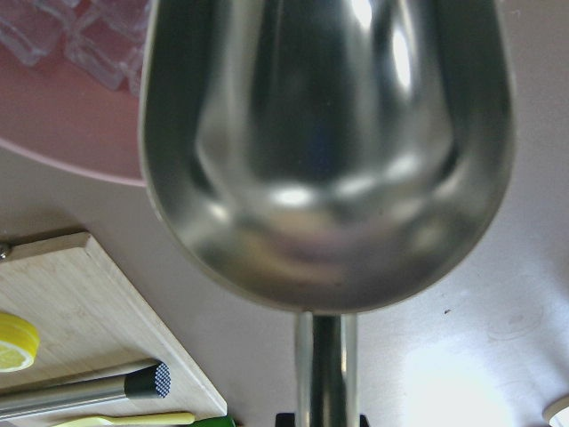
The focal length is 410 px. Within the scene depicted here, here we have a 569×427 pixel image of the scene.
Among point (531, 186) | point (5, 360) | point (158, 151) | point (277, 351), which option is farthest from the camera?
point (277, 351)

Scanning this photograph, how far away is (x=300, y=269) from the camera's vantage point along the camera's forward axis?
118 millimetres

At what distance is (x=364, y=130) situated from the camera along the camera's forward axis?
0.411ft

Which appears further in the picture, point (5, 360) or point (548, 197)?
point (5, 360)

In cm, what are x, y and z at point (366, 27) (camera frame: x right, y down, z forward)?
(2.5, -5.7, 12.7)

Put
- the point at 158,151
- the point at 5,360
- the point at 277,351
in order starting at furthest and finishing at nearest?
the point at 277,351 > the point at 5,360 > the point at 158,151

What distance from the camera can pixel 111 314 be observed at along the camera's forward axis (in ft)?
1.14

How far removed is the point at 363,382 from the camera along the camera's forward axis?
0.52 m

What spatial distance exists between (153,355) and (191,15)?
357mm

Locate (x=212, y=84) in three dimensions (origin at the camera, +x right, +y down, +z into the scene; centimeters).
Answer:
(-2.1, -3.8, 12.2)

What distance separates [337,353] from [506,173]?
0.07 meters

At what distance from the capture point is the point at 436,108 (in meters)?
0.12

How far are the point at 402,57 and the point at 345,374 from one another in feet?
0.31

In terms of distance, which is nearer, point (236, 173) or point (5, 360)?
point (236, 173)

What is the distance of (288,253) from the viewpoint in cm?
11.8

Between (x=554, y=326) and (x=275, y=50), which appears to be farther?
(x=554, y=326)

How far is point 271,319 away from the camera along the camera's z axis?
15.78 inches

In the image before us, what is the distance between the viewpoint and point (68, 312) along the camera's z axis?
339 mm

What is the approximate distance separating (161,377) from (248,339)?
9.1 centimetres

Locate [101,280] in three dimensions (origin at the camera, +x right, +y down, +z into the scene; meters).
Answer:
(-0.140, 0.052, 0.314)

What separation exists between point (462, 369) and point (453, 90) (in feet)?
1.60

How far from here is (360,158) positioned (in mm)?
124

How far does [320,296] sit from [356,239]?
0.02 metres
